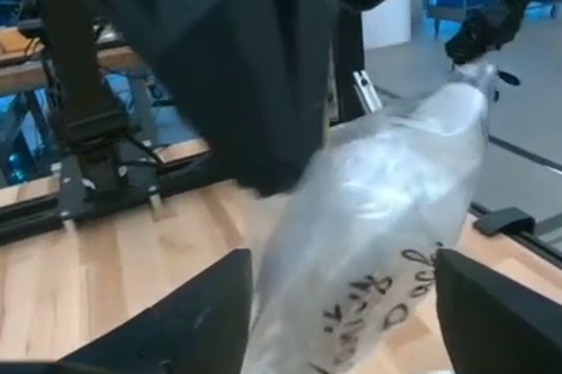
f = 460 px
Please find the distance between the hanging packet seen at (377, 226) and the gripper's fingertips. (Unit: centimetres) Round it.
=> 2 cm
